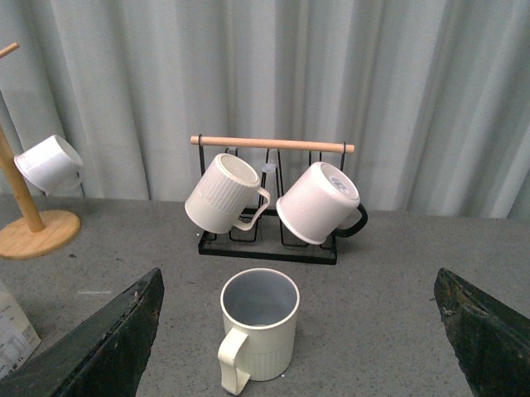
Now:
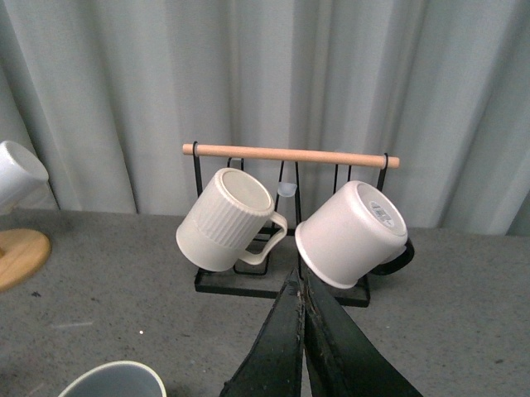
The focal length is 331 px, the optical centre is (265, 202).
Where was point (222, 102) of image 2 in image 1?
[221, 107]
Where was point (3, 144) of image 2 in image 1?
[53, 137]
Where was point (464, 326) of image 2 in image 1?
[410, 277]
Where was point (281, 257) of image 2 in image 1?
[269, 231]
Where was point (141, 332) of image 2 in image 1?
hidden
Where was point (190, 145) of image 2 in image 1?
[196, 137]
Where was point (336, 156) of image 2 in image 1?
[307, 144]
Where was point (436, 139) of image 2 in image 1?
[393, 136]
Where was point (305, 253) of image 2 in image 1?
[283, 216]
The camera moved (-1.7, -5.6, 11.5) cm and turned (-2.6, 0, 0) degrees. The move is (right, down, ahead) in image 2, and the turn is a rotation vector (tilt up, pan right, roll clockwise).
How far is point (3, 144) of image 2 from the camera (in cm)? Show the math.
In image 1: (53, 137)
Lens distortion: small
With the camera's turn undone = (53, 137) rotated by (2.6, 0, 0) degrees = (51, 121)
Parallax in x = 51 - 3 = 48 px
Pixels from centre = 51 - 265 = -214 px
Depth = (focal length * move right - pixels from centre * move ahead) / parallax = (331 * (-1.7) - (-214) * 11.5) / 48 = (-562.7 - (-2461)) / 48 = 1898.3 / 48 = 39.5 cm
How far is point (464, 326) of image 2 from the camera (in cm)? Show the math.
In image 1: (410, 277)
Lens distortion: small
With the camera's turn undone = (410, 277) rotated by (2.6, 0, 0) degrees = (409, 261)
Parallax in y = 261 - 326 = -65 px
Pixels from centre = 261 - 202 = 59 px
Depth = (focal length * move down - pixels from centre * move ahead) / parallax = (331 * (-5.6) - 59 * 11.5) / (-65) = (-1853.6 - 678.5) / (-65) = -2532.1 / (-65) = 39.0 cm
